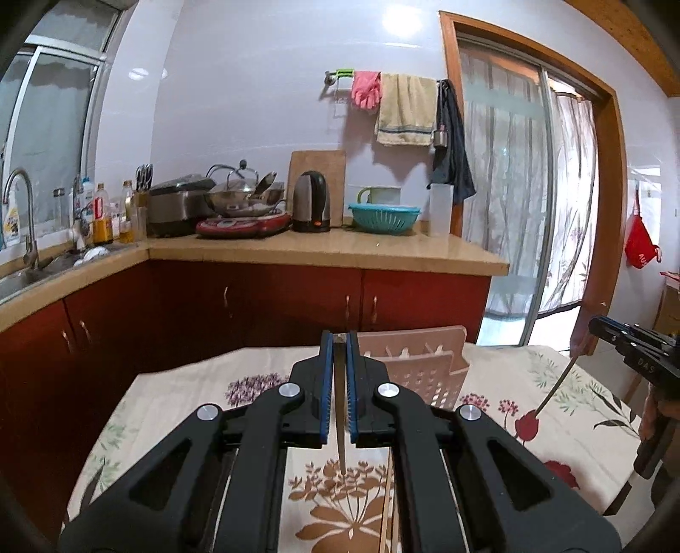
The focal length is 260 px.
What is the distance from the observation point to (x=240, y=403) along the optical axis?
0.39m

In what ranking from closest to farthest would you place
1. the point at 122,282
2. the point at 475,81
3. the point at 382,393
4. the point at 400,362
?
the point at 382,393 → the point at 400,362 → the point at 122,282 → the point at 475,81

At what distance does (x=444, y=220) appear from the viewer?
3.078 feet

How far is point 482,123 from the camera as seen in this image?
1189 millimetres

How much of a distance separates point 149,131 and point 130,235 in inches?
33.19

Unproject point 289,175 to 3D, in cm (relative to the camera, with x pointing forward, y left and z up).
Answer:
(113.8, 23.1, 45.9)

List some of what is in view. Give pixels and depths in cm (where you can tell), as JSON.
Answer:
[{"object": "chopstick", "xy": [340, 420]}, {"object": "floral tablecloth", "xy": [178, 408], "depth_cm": 34.5}]

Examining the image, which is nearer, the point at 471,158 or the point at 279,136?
the point at 279,136

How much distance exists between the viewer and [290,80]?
40.44 inches

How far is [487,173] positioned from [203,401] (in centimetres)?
162.3

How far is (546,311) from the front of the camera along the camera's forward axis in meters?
1.44

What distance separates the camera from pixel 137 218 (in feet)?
2.65

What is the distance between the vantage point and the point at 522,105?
1.10 meters

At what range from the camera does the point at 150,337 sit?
28.93 inches

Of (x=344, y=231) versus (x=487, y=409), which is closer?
(x=487, y=409)

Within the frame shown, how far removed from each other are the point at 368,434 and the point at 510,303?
1.75m

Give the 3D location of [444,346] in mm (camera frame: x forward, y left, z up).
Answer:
(376, -164, -112)

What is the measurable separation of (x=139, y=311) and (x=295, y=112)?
1.09 meters
